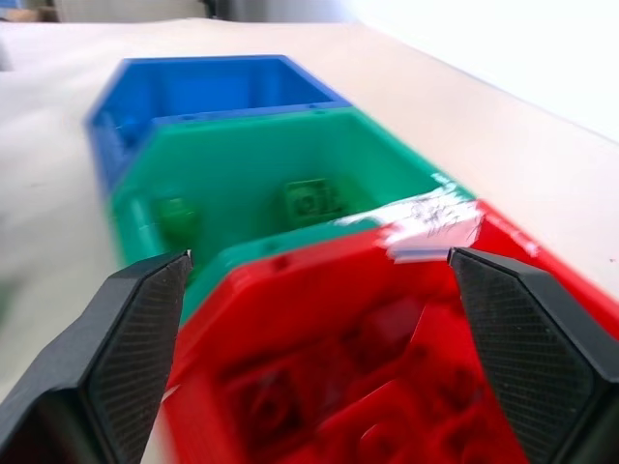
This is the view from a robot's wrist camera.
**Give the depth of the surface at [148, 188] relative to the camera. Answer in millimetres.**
I'd say 222 millimetres.

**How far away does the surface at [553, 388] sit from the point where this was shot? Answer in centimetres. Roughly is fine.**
Depth: 6 centimetres.

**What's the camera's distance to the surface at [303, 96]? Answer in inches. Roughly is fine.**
Depth: 13 inches.

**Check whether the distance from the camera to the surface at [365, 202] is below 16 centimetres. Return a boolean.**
false

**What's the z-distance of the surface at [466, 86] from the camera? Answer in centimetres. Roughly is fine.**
Its depth is about 60 centimetres.

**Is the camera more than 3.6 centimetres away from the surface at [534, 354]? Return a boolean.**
true

